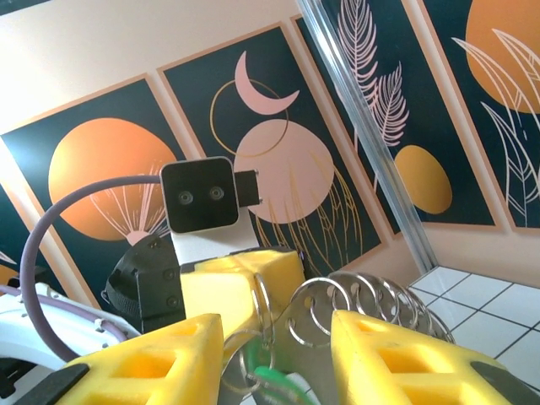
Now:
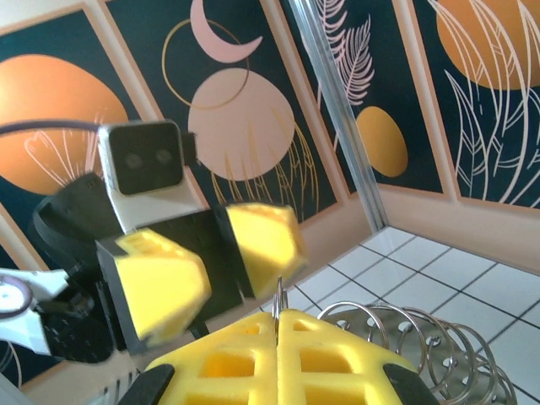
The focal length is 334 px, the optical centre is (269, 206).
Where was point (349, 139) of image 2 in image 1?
[389, 179]
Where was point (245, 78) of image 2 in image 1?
[284, 128]
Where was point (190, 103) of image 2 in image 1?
[235, 152]
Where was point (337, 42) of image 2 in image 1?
[370, 90]
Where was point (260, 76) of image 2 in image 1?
[299, 125]
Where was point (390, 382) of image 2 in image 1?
on the gripper
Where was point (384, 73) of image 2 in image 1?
[419, 113]
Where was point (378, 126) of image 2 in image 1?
[418, 164]
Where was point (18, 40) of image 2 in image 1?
[92, 108]
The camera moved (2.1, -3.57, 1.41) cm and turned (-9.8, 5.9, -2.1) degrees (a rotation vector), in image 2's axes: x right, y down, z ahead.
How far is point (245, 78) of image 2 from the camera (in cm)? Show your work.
In image 1: (284, 128)
Lens distortion: small
With the camera's turn undone = (284, 128) rotated by (9.8, -5.9, 2.1) degrees = (253, 65)
Disparity in y = 65 - 78 = -13 px
Pixels from centre = 65 - 206 = -141 px
Depth = (focal length × move down - pixels from centre × move ahead) / disparity = (334 × (-3.57) - (-141) × 1.41) / (-13) = (-1192.38 - (-198.81)) / (-13) = -993.57 / (-13) = 76.4 cm
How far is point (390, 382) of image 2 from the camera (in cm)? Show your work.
In image 1: it moves with the camera, so can't triangulate
Depth ≈ 5.7 cm
